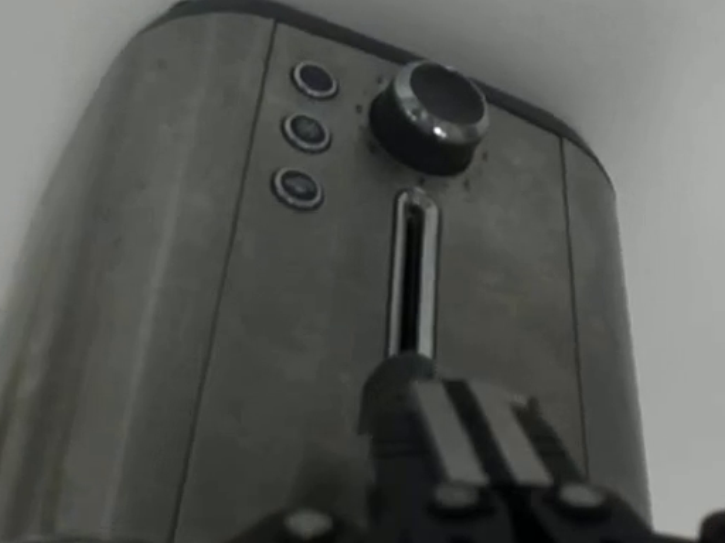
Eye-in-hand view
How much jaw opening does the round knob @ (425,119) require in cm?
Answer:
2.6 cm
